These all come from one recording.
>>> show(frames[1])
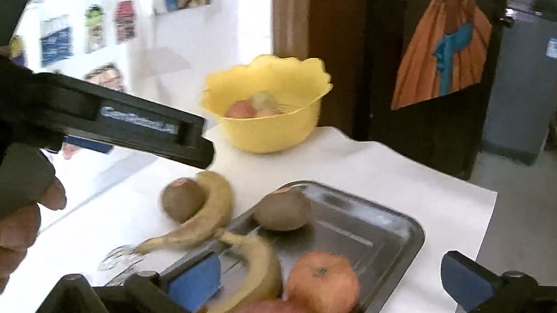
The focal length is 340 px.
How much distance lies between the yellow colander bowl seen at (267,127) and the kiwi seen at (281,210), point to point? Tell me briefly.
Roughly 14.8 cm.
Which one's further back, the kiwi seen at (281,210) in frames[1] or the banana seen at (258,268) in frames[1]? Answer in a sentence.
The more distant is the kiwi.
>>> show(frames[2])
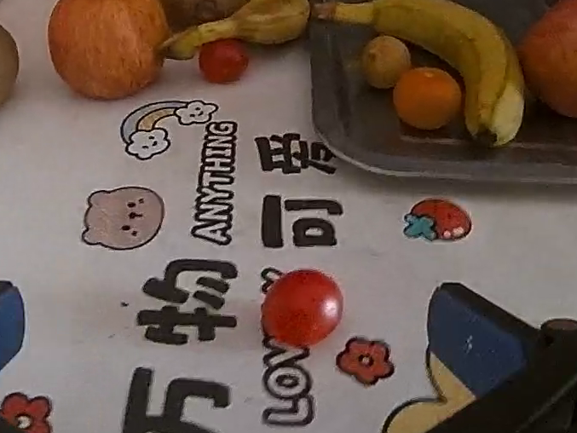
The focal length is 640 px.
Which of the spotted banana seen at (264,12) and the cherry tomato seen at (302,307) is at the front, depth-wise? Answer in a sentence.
I'd say the cherry tomato.
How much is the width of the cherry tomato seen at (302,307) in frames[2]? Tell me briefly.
Looks like 2.6 cm.
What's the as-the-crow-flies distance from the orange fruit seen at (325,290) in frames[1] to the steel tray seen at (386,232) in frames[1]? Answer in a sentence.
I'd say 14.6 cm.
